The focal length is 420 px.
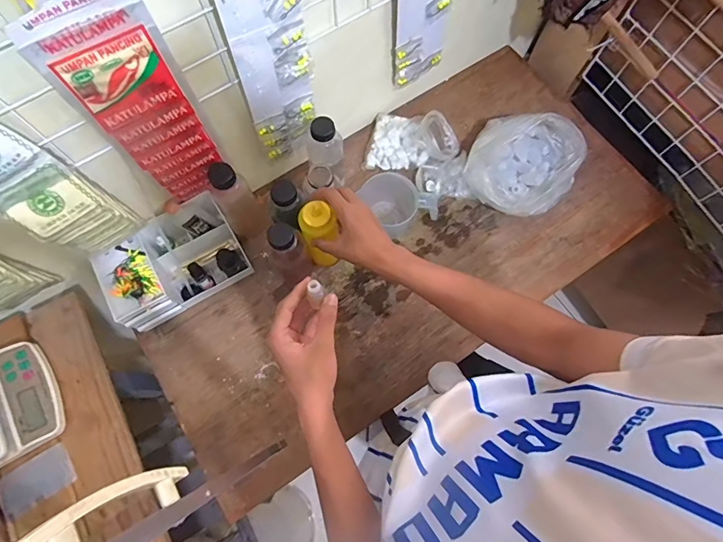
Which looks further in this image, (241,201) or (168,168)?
(241,201)

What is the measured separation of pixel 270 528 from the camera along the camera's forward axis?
1.12 m

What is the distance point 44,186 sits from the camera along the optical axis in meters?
0.49

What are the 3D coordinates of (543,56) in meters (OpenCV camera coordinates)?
(0.439, -0.519, 1.031)

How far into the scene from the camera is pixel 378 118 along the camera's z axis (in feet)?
2.85

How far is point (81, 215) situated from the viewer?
54.1 centimetres

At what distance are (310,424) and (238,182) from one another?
416 millimetres

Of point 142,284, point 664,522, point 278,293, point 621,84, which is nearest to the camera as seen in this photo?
point 664,522

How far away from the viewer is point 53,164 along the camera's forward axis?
480mm

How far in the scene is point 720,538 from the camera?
201 mm

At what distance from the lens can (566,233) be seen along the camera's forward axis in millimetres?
838

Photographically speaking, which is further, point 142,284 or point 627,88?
point 627,88

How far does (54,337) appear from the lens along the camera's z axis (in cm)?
67.1

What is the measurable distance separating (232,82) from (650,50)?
2.423ft

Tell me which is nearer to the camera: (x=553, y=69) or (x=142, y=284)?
(x=142, y=284)

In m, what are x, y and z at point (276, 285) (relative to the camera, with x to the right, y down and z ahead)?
(-0.161, 0.026, 0.794)

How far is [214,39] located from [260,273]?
1.328ft

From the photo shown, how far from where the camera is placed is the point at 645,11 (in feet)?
2.45

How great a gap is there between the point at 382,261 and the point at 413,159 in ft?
1.14

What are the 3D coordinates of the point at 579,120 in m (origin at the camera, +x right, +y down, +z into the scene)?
(0.465, -0.323, 0.915)

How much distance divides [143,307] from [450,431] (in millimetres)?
523

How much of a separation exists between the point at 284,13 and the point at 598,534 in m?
0.57

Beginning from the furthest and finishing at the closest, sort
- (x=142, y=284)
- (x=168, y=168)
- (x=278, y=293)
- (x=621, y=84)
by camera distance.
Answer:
(x=621, y=84) → (x=278, y=293) → (x=142, y=284) → (x=168, y=168)
